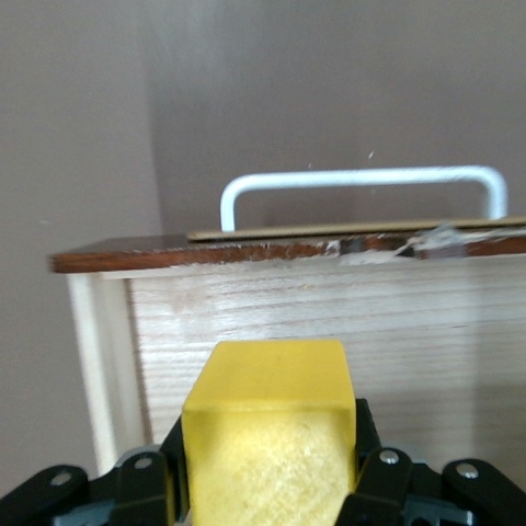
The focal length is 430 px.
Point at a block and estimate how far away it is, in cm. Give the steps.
Pixel: (266, 433)
Opposite edges: (183, 435), (355, 431)
Size in pixels = sqrt((355 - 183)^2 + (435 - 431)^2) = 172 px
True size: about 4.9 cm
Depth = focal length * true size / size in pixels = 430 * 4.9 / 172 = 12.2 cm
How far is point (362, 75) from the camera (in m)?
0.351
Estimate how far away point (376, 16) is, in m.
0.340
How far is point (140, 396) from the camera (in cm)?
28.0
